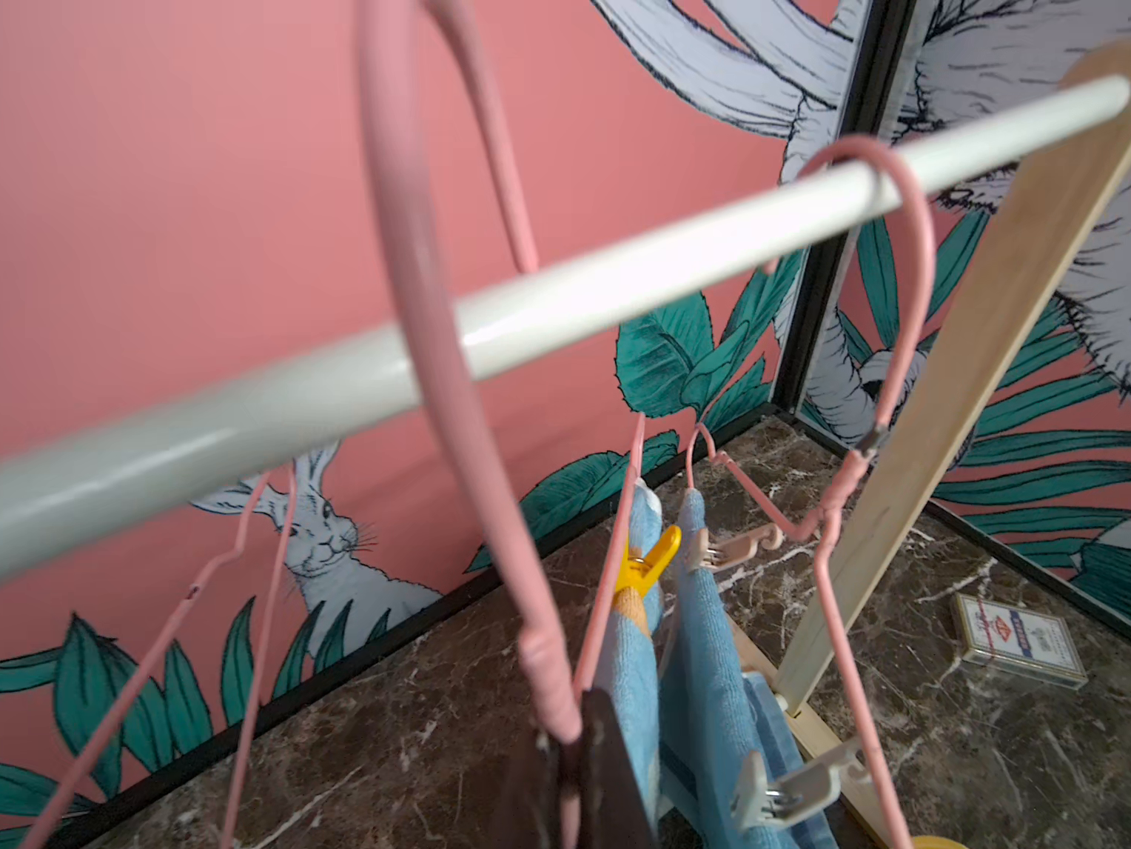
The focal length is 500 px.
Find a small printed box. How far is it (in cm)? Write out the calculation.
Pixel: (1018, 640)
Opposite edges: (1012, 672), (1028, 611)
Apparent size = √((1028 − 1012)² + (672 − 611)²) = 63 px
Real size ≈ 6.1 cm
Depth = focal length × real size ÷ apparent size = 500 × 6.1 ÷ 63 = 48.4 cm
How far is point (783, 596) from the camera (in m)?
0.530
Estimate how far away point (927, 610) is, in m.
0.505
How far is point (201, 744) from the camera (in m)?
0.482
